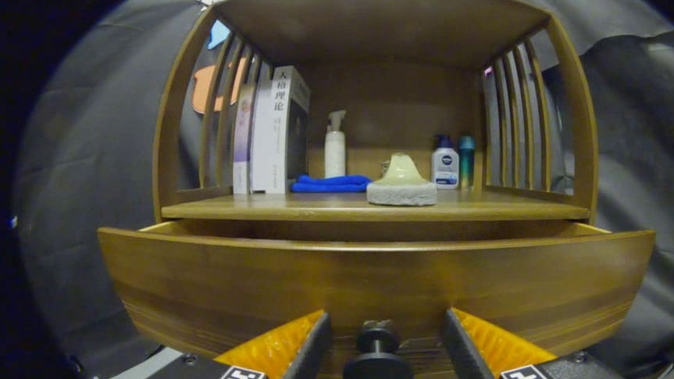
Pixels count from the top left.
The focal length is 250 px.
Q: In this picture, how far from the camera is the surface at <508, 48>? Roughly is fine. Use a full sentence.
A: The distance between the lens and the surface at <508, 48> is 0.35 m.
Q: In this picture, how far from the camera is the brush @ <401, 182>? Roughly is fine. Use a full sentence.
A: The distance between the lens and the brush @ <401, 182> is 0.25 m.
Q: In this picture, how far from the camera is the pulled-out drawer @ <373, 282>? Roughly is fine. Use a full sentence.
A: The distance between the lens and the pulled-out drawer @ <373, 282> is 0.13 m.
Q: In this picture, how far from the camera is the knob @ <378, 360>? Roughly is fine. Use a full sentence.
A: The distance between the lens and the knob @ <378, 360> is 0.09 m.
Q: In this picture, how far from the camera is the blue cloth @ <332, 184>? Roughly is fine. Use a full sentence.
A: The distance between the lens and the blue cloth @ <332, 184> is 0.44 m.
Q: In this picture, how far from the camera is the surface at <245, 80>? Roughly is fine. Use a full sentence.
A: The distance between the lens and the surface at <245, 80> is 0.45 m.
